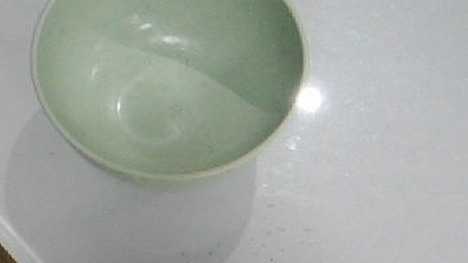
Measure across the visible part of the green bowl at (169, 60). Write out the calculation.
Real size ≈ 12.8 cm
Edges: (33, 61), (302, 61)
Size in the image = 302 - 33 = 269 px
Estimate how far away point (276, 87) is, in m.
0.328
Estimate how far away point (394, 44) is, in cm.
39.3
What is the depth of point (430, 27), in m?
0.398
